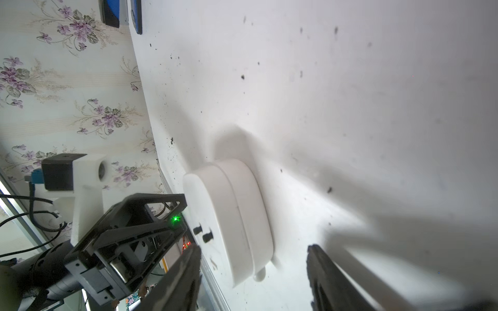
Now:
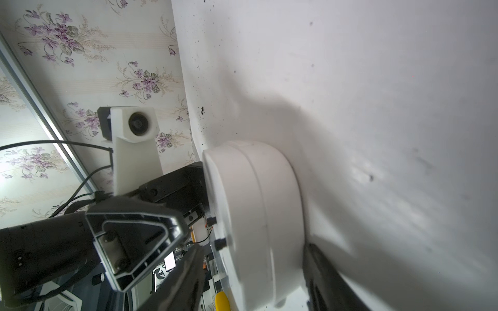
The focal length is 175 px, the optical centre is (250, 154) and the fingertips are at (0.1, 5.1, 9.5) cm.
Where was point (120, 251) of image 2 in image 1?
[124, 267]
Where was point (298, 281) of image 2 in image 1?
[269, 255]
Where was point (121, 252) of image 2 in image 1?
[124, 267]
